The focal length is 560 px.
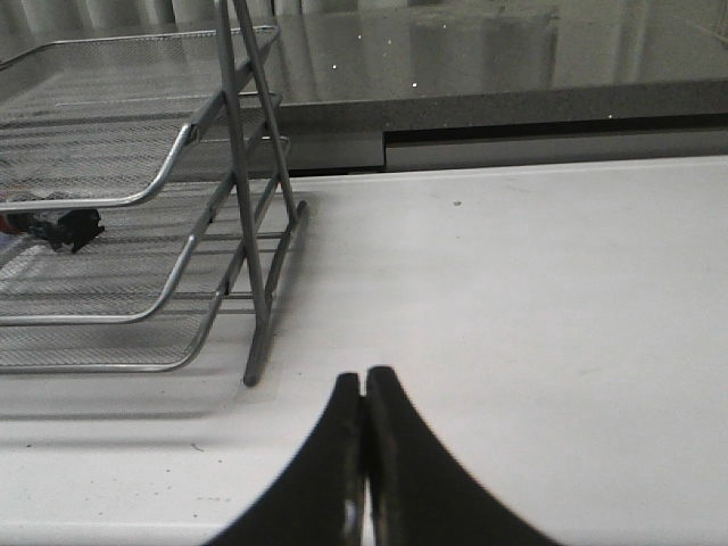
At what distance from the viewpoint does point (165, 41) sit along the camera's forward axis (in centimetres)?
60.6

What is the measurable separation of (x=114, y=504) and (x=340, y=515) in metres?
0.336

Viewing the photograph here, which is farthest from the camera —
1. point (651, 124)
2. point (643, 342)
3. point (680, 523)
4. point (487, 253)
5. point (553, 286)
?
point (651, 124)

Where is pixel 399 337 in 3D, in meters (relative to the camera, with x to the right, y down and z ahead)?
(0.032, 0.062, 0.451)

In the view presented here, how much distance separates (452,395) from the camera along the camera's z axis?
397mm

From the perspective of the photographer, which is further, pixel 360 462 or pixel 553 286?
pixel 553 286

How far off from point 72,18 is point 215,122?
42.20 inches

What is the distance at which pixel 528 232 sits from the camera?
568mm

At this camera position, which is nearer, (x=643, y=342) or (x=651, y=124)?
(x=643, y=342)

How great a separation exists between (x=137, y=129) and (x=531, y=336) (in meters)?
0.343

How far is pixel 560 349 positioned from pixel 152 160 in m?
0.322

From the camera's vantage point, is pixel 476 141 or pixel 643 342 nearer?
pixel 643 342

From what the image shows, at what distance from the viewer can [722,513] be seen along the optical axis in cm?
31.1

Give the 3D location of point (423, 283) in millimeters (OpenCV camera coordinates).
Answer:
(58, 22, 509)

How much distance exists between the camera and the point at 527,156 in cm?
69.6

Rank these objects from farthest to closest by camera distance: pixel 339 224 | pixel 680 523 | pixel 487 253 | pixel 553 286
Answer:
pixel 339 224
pixel 487 253
pixel 553 286
pixel 680 523

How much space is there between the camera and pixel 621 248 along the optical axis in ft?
1.752

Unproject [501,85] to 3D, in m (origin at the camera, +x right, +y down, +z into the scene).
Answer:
(0.167, -0.206, 0.667)

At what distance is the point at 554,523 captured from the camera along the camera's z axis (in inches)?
12.34

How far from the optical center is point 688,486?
0.327 meters

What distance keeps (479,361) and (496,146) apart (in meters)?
0.353

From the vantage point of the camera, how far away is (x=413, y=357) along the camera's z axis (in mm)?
430

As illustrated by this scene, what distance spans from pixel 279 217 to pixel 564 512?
40.6cm
